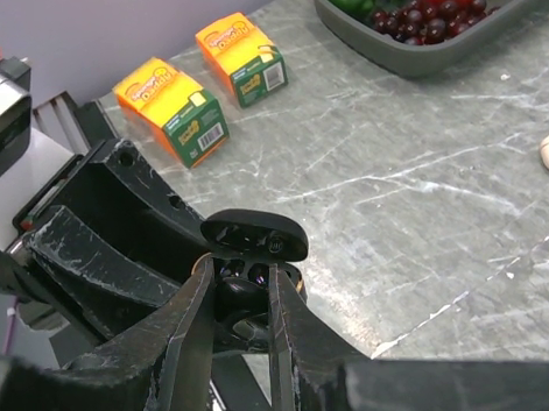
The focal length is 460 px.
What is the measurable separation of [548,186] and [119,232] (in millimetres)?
440

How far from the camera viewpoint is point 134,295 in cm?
19.8

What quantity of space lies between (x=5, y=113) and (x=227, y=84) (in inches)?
17.75

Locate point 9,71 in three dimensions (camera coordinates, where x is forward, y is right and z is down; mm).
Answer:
(184, -108, -55)

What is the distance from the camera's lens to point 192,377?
0.349 ft

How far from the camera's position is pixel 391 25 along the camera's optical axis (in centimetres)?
56.8

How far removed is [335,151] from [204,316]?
0.438 m

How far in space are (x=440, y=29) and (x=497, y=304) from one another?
322mm

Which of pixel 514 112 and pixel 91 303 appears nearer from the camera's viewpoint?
pixel 91 303

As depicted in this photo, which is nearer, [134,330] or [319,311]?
[134,330]

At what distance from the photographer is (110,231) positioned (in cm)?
22.1

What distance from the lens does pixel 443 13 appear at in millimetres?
560

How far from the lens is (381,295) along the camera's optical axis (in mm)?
447

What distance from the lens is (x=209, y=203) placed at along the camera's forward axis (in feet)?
1.756

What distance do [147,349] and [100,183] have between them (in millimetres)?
154

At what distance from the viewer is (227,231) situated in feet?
0.699

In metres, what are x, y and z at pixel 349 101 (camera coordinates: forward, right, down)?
(0.580, 0.093, -0.129)

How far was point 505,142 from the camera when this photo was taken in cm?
51.5

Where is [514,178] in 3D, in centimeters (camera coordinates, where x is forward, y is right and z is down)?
(49.0, 25.2, -2.8)

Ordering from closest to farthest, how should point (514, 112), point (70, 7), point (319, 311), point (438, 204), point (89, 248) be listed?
1. point (89, 248)
2. point (319, 311)
3. point (438, 204)
4. point (514, 112)
5. point (70, 7)

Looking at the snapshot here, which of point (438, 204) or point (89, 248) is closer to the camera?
point (89, 248)

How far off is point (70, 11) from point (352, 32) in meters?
0.365

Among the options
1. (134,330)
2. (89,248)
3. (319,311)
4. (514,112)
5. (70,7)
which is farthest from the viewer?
(70,7)
